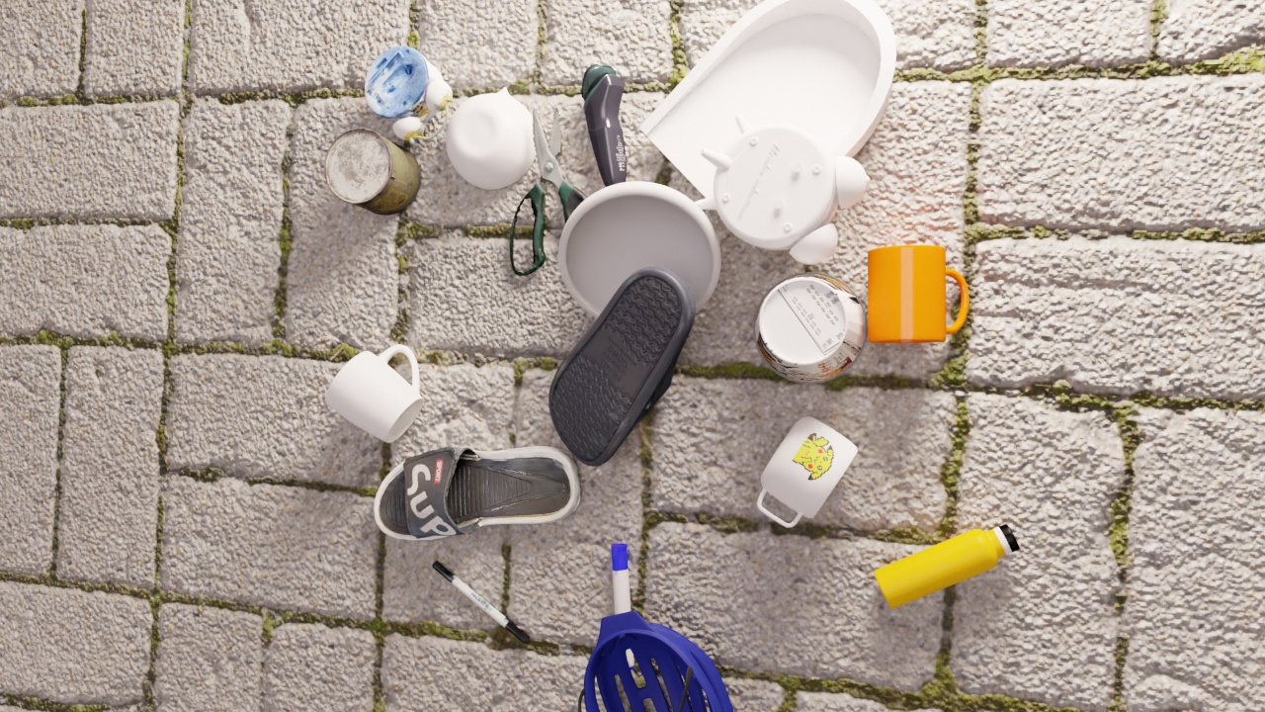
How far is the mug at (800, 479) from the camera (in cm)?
95.3
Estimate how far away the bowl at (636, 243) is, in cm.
100.1
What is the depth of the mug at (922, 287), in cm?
94.5
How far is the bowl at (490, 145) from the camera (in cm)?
107.4
